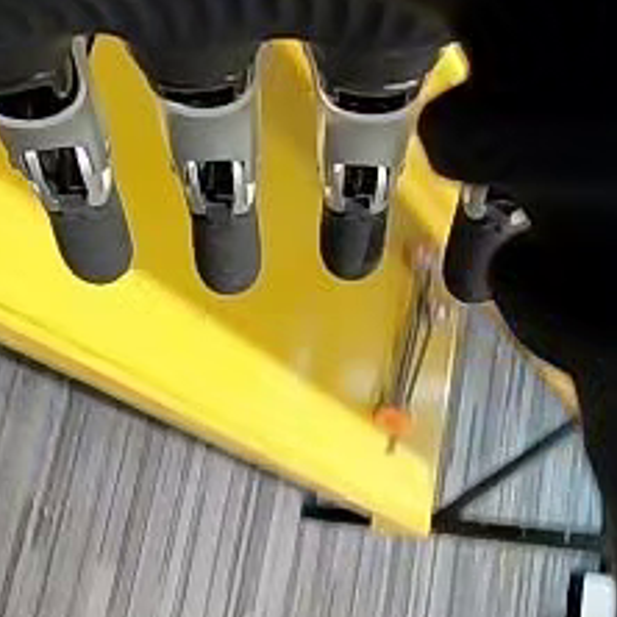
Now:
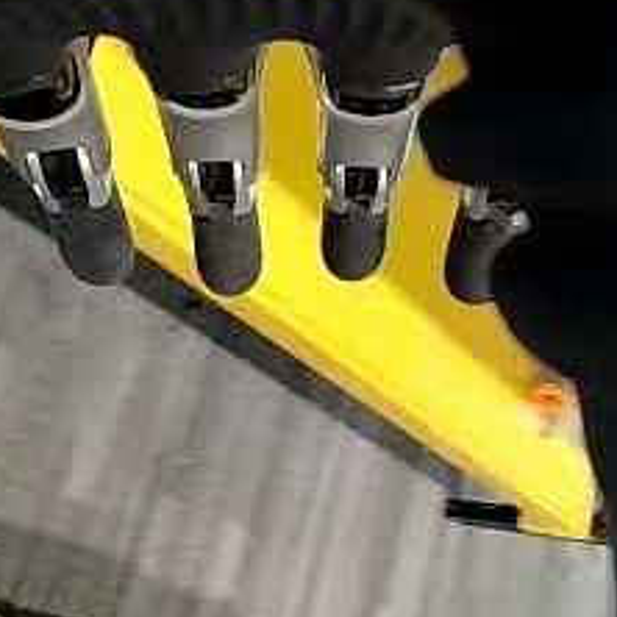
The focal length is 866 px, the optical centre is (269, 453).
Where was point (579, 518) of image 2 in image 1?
[422, 520]
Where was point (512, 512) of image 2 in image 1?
[362, 518]
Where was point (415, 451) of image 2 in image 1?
[269, 465]
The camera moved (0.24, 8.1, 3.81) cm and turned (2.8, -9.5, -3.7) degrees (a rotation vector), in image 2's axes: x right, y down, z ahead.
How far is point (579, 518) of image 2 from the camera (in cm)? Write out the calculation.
Match in image 1: (422, 520)
Lens distortion: small
With the camera's turn undone = (422, 520) rotated by (-2.8, 9.5, 3.7) degrees = (571, 582)
Shift in y = 582 - 518 = 64 px
Pixels from centre = 582 - 453 = 129 px
Depth = (focal length × move down - pixels from centre × move ahead) / shift = (866 × 8.1 - 129 × 3.81) / 64 = (7014.6 - 491.49) / 64 = 6523.11 / 64 = 101.9 cm
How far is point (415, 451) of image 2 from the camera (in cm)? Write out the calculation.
Match in image 1: (269, 465)
Lens distortion: small
With the camera's turn undone = (269, 465) rotated by (-2.8, 9.5, 3.7) degrees = (412, 513)
Shift in y = 513 - 451 = 62 px
Pixels from centre = 513 - 453 = 60 px
Depth = (focal length × move down - pixels from centre × move ahead) / shift = (866 × 8.1 - 60 × 3.81) / 62 = (7014.6 - 228.6) / 62 = 6786 / 62 = 109.5 cm
